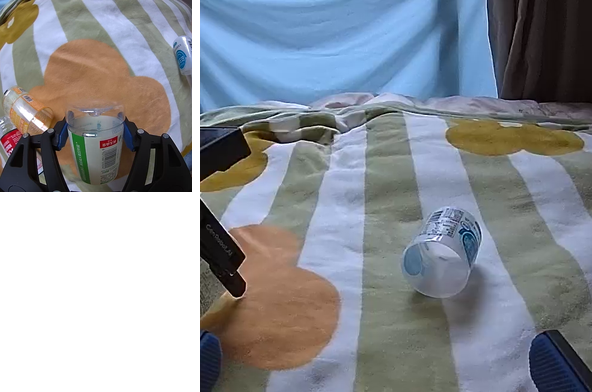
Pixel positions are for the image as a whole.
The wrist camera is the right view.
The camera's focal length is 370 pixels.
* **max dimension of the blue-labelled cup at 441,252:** 0.09m
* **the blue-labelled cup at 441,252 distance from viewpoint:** 0.30m
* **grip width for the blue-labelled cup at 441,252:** 0.06m
